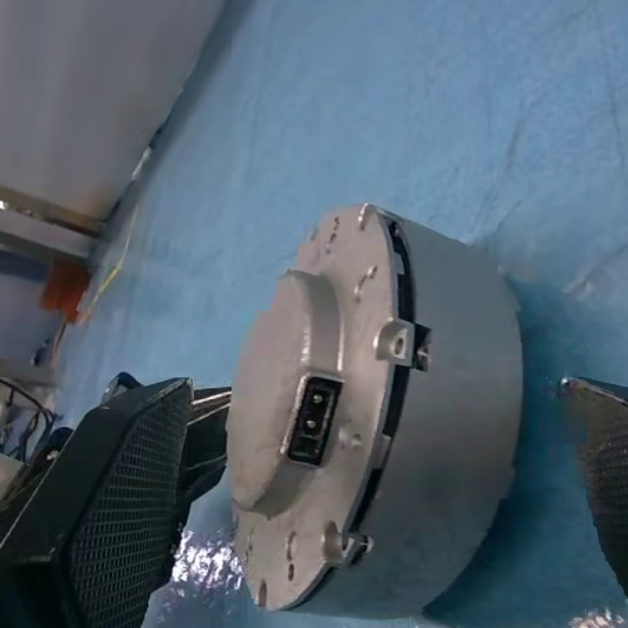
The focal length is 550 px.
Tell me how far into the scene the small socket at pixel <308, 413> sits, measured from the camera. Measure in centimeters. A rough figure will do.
11cm.
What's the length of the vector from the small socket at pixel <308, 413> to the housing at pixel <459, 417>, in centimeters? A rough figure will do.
~3cm
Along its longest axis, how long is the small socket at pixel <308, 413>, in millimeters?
That's around 17mm.
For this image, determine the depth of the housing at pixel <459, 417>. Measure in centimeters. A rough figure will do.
10cm from the camera.
